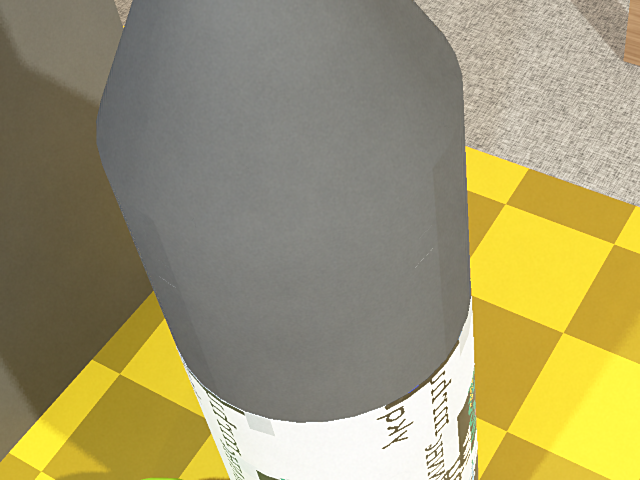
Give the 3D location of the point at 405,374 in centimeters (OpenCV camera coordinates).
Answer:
(2.2, 3.5, 29.7)

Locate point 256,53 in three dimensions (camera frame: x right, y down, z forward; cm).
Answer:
(-1.3, -3.7, 22.6)

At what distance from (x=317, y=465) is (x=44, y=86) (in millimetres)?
186

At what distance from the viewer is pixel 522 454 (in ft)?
1.505

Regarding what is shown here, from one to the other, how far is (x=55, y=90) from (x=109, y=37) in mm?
32

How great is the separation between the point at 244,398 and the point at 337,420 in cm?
2.5

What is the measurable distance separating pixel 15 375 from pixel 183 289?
0.229m

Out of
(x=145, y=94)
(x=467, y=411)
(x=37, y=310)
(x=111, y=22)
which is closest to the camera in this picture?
(x=145, y=94)

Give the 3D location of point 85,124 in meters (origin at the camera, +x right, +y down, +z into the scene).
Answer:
(-0.093, -0.046, 0.448)

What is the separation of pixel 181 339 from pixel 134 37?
91 mm

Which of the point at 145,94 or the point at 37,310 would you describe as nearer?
the point at 145,94

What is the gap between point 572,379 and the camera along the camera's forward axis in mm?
477

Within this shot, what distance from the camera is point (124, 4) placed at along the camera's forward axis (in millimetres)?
2014

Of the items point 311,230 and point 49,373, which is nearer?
point 311,230

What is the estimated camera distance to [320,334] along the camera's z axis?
27.0 centimetres

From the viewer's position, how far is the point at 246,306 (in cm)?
26.3

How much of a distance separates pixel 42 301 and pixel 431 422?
207 mm

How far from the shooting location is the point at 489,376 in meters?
0.483

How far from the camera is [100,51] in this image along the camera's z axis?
43.9cm

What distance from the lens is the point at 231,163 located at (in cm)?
23.6

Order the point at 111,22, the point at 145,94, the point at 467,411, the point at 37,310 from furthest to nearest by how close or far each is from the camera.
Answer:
the point at 37,310 → the point at 111,22 → the point at 467,411 → the point at 145,94

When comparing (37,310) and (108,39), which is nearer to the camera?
(108,39)

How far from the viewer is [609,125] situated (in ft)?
5.542
